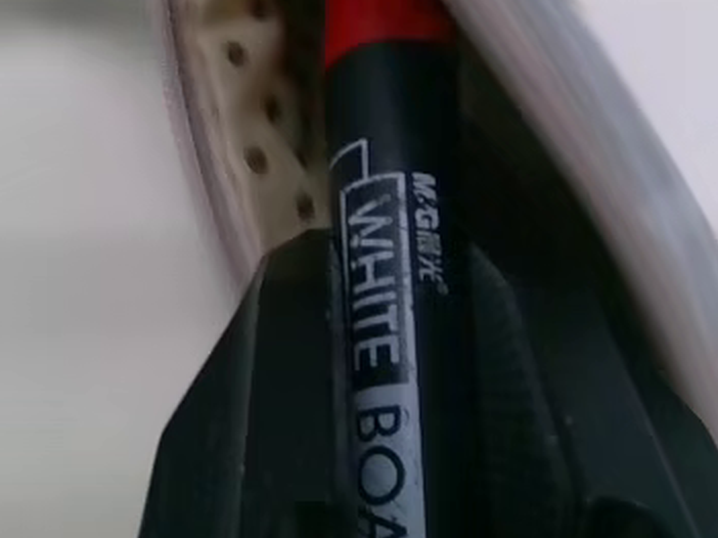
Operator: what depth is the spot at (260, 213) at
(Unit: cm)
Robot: About 10.1 centimetres.
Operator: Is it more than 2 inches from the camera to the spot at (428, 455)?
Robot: Yes.
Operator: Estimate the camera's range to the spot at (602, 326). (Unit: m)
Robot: About 0.069 metres.
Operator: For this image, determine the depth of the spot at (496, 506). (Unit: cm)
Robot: About 6.9 centimetres.
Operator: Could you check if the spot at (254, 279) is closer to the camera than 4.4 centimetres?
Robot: No.
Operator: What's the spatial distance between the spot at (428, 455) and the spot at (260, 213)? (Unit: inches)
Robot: About 1.6 inches.
